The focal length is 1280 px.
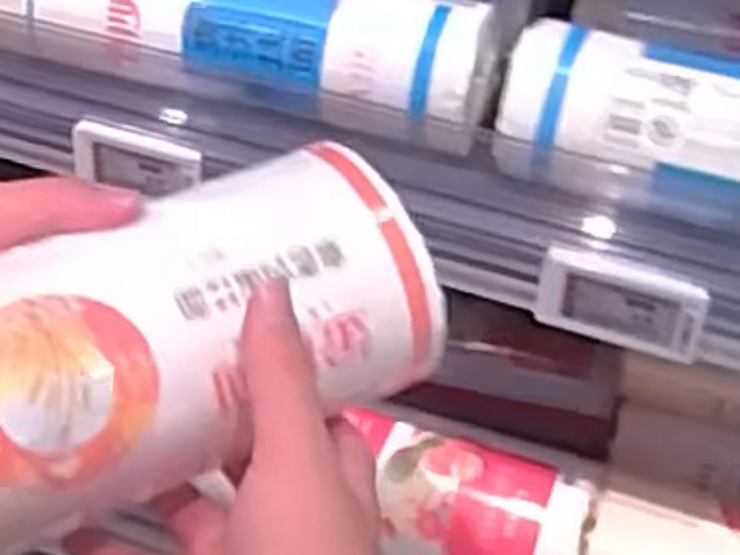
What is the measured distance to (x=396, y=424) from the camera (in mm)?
746

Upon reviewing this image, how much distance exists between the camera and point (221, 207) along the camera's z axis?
1.467ft

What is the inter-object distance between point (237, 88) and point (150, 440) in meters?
0.24

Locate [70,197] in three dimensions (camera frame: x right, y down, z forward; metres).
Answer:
(-0.101, -0.027, 0.428)

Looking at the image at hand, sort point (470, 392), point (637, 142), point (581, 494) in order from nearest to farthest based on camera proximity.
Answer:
point (637, 142), point (581, 494), point (470, 392)

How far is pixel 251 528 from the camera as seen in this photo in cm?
38.0

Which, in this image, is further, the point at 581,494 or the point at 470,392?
the point at 470,392

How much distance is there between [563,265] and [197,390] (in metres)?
0.21

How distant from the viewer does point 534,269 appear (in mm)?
580

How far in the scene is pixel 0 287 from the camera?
0.41 meters

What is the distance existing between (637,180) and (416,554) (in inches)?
11.42

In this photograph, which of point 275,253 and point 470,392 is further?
point 470,392

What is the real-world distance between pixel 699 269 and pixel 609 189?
5.1 centimetres

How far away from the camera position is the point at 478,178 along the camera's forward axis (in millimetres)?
583

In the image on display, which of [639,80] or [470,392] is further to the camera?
[470,392]

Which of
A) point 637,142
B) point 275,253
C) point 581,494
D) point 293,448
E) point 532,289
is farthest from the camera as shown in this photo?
point 581,494

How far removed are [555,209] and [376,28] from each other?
0.11 meters

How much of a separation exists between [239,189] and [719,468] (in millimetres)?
410

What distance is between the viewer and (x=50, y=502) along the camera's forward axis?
15.59 inches

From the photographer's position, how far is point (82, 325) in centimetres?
40.1

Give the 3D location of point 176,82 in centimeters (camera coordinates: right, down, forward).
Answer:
(-9.4, -9.5, 61.8)

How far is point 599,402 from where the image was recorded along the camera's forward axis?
0.80 meters

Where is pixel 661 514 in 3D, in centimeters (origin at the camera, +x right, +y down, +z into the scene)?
(16.0, 13.0, 71.3)
